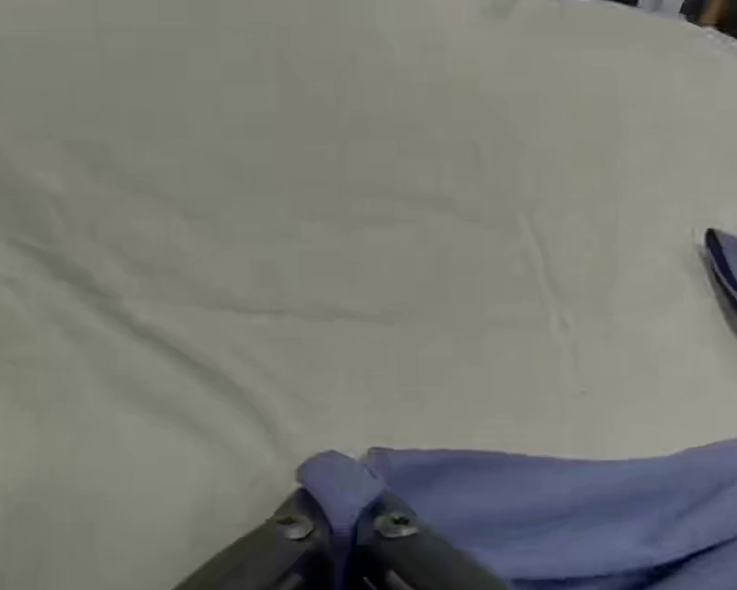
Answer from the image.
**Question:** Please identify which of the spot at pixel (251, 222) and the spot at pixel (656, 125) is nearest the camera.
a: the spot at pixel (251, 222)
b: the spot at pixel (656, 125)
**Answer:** a

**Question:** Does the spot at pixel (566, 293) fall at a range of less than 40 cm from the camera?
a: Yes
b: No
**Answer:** a

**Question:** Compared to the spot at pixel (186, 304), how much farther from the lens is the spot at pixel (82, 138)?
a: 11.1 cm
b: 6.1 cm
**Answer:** b

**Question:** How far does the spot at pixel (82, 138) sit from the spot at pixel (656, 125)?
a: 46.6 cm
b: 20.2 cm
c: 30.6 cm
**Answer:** a

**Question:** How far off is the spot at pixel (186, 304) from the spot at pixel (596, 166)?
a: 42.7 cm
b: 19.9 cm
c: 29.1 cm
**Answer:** c

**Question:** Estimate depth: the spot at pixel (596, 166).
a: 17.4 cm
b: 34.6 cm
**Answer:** b

